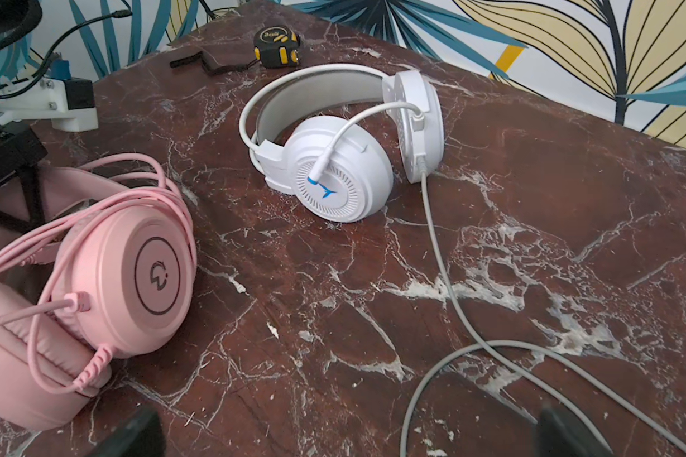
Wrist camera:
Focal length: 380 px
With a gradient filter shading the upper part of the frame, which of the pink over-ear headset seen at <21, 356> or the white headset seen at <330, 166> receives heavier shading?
the white headset

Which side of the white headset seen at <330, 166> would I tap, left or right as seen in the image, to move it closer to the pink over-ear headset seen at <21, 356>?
right

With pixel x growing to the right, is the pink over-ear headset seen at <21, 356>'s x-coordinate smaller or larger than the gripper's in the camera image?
smaller

